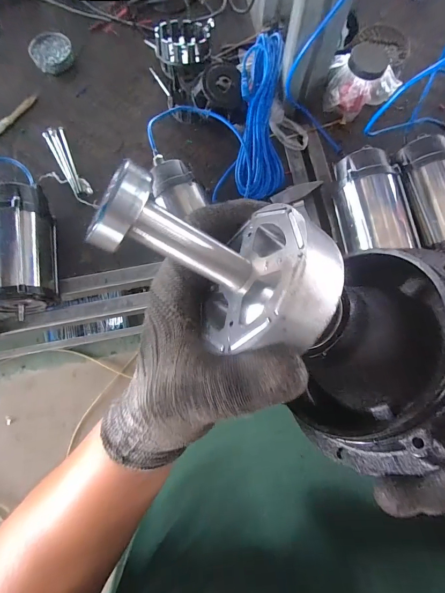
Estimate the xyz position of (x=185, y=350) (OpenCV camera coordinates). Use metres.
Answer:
(-0.018, 0.026, 0.146)

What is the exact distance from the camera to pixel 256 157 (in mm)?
692

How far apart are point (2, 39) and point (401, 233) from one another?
1097 mm

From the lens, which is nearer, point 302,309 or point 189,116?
point 302,309

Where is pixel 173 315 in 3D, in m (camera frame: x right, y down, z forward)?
(-0.025, 0.010, 0.157)

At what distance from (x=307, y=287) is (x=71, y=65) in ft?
3.401

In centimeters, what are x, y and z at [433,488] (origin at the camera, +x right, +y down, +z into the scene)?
(10.6, 9.6, 15.4)

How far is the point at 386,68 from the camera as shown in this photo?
68.7 centimetres

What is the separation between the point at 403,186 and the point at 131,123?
66.2cm

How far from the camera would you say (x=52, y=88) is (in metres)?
0.816

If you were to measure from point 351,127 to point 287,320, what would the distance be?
2.926 ft

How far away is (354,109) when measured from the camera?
730 millimetres

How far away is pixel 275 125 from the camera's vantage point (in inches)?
29.43

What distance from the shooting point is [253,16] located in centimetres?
84.6

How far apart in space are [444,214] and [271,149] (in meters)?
0.387

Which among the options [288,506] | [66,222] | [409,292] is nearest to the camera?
[409,292]

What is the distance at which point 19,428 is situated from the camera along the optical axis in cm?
139.7

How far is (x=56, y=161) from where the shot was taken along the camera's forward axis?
0.765 m

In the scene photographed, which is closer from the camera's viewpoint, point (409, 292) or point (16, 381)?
point (409, 292)

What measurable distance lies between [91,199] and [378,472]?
2.524 feet

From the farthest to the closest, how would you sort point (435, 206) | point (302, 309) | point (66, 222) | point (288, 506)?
point (66, 222)
point (435, 206)
point (288, 506)
point (302, 309)

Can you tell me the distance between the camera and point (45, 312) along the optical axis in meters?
0.689

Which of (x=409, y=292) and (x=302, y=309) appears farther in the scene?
(x=409, y=292)
